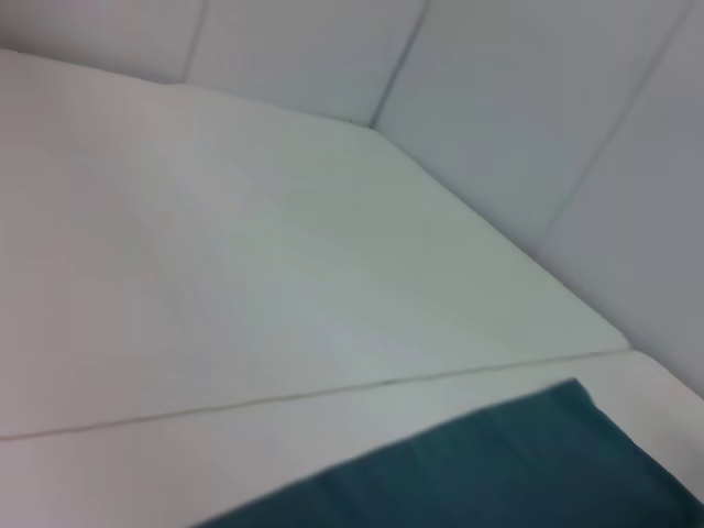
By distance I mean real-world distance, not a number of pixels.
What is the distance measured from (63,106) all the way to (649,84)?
70.1 cm

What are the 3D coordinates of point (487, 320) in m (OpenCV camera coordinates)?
(0.155, 0.056, 0.728)

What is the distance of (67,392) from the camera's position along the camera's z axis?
1.268 feet

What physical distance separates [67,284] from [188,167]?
0.28 m

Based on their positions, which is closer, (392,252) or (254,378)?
(254,378)

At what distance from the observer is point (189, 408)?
41.8 centimetres

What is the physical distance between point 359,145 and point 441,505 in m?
0.72

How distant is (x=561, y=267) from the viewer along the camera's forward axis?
37.68 inches

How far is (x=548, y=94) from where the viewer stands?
0.96 m

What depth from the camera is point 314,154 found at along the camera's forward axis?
3.072 feet

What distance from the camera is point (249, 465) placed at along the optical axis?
399mm

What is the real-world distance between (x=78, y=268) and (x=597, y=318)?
0.66 m

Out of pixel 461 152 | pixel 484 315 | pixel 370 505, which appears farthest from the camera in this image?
pixel 461 152

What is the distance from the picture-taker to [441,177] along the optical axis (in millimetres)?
1102

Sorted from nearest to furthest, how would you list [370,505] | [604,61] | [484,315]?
[370,505], [484,315], [604,61]

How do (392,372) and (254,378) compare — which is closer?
(254,378)

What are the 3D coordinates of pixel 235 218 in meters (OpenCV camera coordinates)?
(-0.108, -0.050, 0.665)

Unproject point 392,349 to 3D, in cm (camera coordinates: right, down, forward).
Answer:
(4.1, 7.1, 58.6)

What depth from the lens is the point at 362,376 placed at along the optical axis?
52.9cm

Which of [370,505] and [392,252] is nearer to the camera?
[370,505]

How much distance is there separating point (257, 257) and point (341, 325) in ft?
0.34

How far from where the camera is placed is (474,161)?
1.06 m

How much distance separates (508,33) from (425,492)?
2.532 ft
